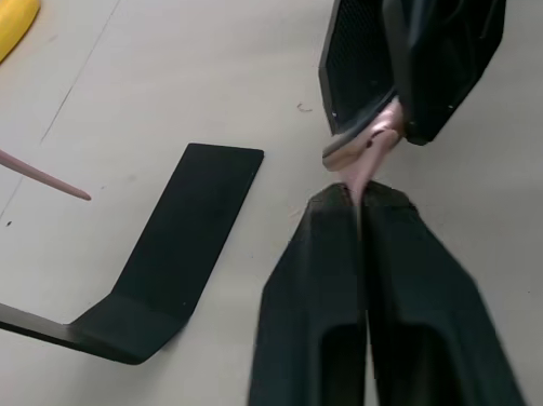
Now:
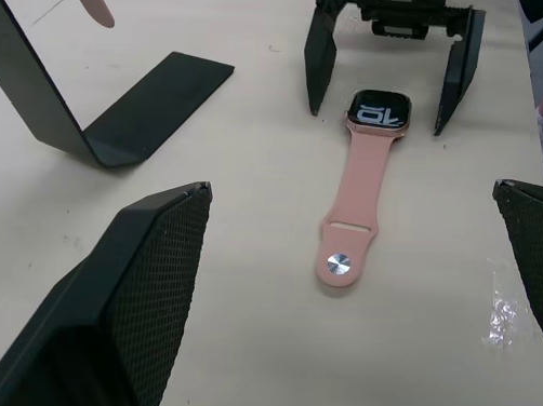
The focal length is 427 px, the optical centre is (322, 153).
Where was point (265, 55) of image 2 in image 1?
[296, 118]
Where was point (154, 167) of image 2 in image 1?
[201, 330]
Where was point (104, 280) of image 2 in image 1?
on the gripper
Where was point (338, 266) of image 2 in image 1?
out of view
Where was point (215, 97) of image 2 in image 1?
[251, 200]
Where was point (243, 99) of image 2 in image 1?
[285, 195]
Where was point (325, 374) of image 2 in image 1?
out of view
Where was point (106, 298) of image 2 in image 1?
on the gripper
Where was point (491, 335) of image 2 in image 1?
out of view
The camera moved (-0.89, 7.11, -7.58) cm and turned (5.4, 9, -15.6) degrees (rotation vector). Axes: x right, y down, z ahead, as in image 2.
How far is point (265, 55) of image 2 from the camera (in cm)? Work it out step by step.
Same point in image 1: (296, 118)
Lens distortion: small
With the camera's turn undone = (296, 118) rotated by (-5.4, -9, 15.6) degrees = (234, 143)
Parallax in y = 143 - 55 = 88 px
Pixels from centre = 143 - 153 = -10 px
Depth = (focal length · move down - pixels from centre · move ahead) / parallax = (427 · 7.11 - (-10) · (-7.58)) / 88 = (3035.97 - 75.8) / 88 = 2960.17 / 88 = 33.6 cm
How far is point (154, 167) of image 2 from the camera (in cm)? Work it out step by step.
Same point in image 1: (201, 330)
Lens distortion: small
With the camera's turn undone = (201, 330) rotated by (-5.4, -9, 15.6) degrees = (63, 339)
Parallax in y = 339 - 167 = 172 px
Pixels from centre = 339 - 153 = 186 px
Depth = (focal length · move down - pixels from centre · move ahead) / parallax = (427 · 7.11 - 186 · (-7.58)) / 172 = (3035.97 - (-1409.88)) / 172 = 4445.85 / 172 = 25.8 cm
